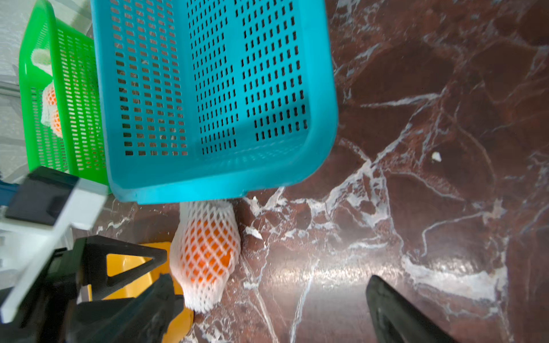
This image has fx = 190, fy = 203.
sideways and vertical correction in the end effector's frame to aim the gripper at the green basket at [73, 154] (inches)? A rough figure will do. To center the green basket at [73, 154] on the tool axis, the gripper moves 13 inches left and 1 inch down.
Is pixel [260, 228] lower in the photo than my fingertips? No.
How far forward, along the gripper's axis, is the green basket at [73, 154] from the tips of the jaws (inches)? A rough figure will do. The approach depth from the fingertips to the green basket at [73, 154] is about 9 inches.
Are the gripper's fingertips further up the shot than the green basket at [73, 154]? No.
